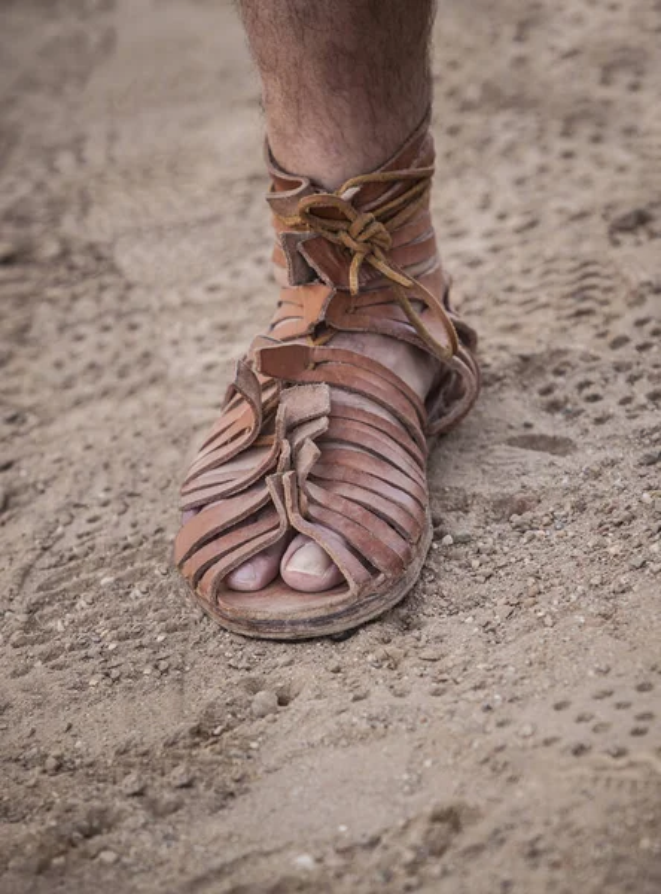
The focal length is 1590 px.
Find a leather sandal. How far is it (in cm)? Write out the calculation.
Position in the image: (322, 414)
Opposite edges: (277, 638), (425, 124)
Apparent size = √((425 - 277)² + (638 - 124)²) = 535 px
Real size ≈ 23.0 cm
Distance from the camera = focal length · real size / apparent size = 1590 · 23.0 / 535 = 68.4 cm
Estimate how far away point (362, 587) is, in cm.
65.2
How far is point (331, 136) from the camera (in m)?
0.690
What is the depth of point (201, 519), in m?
0.683
